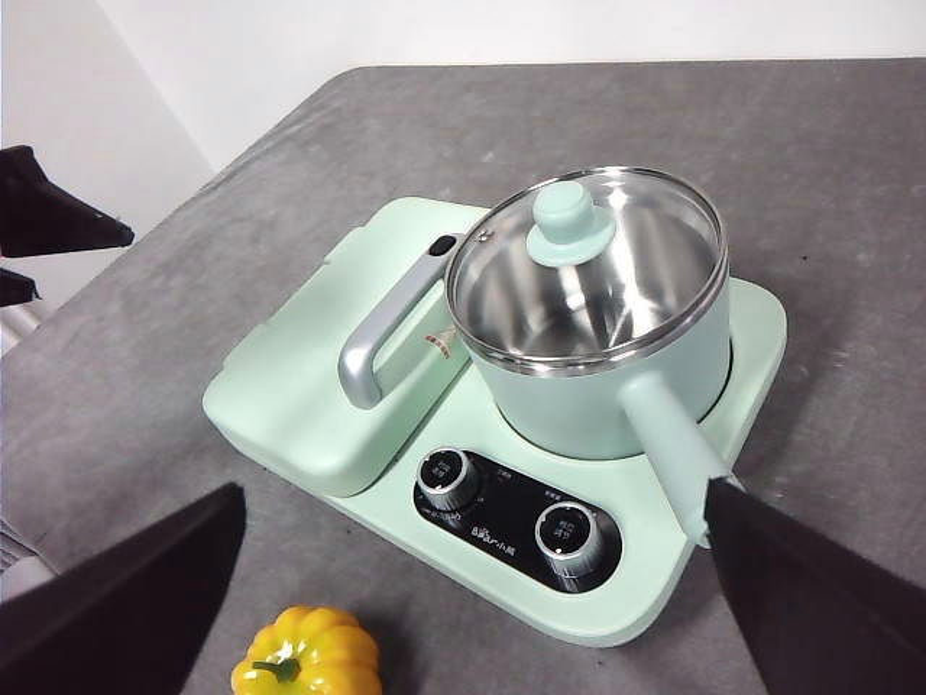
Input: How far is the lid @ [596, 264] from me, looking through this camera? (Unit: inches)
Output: The lid @ [596, 264] sits 13.6 in from the camera.
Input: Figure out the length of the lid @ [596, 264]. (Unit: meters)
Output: The overall length of the lid @ [596, 264] works out to 0.153 m.
